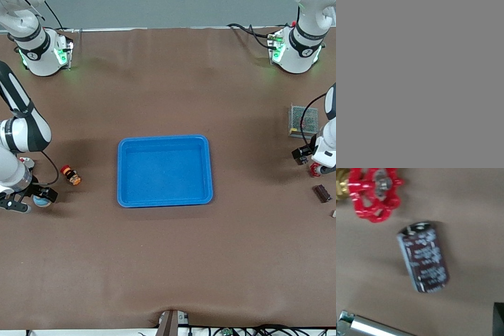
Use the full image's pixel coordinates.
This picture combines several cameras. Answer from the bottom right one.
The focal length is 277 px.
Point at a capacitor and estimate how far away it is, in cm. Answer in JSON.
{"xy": [423, 257], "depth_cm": 19.9}
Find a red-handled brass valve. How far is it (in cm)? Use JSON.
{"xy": [372, 182], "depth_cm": 16.5}
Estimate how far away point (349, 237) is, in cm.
22.7
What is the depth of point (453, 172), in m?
0.202
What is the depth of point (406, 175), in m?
0.206
